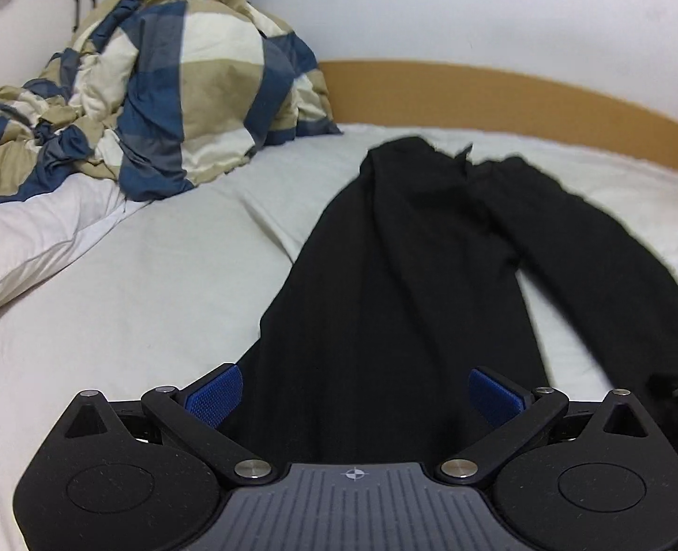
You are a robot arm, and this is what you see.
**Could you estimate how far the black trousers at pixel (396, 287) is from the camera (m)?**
Approximately 0.266 metres.

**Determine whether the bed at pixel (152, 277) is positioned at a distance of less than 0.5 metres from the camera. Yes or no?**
yes

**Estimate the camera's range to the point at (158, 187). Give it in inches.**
I'd say 20.9 inches.

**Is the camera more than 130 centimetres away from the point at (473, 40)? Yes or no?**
no

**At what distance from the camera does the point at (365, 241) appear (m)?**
0.321 metres, roughly.

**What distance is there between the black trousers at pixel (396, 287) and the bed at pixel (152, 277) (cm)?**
Close to 24.2 centimetres.

